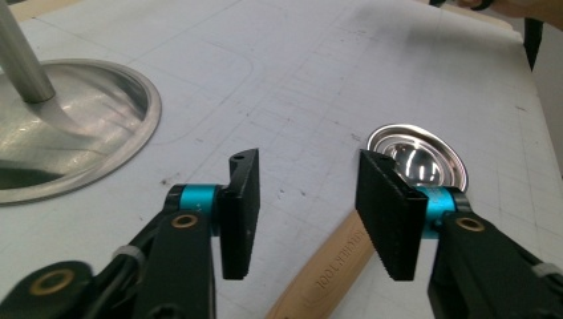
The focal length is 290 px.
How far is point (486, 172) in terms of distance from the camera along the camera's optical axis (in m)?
0.227

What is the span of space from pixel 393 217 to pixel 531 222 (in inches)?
7.49

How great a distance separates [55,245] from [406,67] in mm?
345

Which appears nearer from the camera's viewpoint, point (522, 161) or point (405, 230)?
point (405, 230)

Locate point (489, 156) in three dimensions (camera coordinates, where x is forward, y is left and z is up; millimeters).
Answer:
(241, -175, 3)

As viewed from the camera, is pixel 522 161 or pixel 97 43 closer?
pixel 522 161

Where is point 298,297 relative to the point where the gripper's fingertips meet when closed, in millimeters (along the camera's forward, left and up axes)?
(20, 2, -56)

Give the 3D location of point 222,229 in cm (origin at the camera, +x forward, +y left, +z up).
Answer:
(7.7, 1.6, -1.8)

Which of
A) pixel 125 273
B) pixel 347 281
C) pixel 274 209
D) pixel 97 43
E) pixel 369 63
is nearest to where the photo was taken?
pixel 125 273

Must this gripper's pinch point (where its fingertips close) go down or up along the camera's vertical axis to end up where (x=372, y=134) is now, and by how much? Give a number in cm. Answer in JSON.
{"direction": "up", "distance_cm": 2.7}

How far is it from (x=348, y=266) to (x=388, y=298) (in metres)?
0.031

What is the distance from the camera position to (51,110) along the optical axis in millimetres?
199

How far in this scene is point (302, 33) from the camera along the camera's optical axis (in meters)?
0.343

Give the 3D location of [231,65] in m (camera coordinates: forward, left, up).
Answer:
(0.279, 0.049, 0.091)

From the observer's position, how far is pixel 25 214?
0.157 m

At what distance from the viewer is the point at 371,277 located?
0.159 m

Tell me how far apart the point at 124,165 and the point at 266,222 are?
10.0cm

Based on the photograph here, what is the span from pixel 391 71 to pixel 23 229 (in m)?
0.330

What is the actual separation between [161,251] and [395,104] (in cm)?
26.1

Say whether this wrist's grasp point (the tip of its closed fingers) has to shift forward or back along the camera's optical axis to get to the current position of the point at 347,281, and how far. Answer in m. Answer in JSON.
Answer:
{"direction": "forward", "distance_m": 0.030}

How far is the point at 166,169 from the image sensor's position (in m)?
0.189

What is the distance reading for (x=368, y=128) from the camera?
9.62 inches

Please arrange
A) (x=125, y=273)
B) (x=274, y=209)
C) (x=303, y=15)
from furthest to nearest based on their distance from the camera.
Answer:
(x=303, y=15) → (x=274, y=209) → (x=125, y=273)

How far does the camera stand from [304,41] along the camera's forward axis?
1.084 ft

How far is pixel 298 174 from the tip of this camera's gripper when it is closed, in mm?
88

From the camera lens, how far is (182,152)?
20.1 cm

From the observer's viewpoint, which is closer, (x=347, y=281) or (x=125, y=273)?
(x=125, y=273)
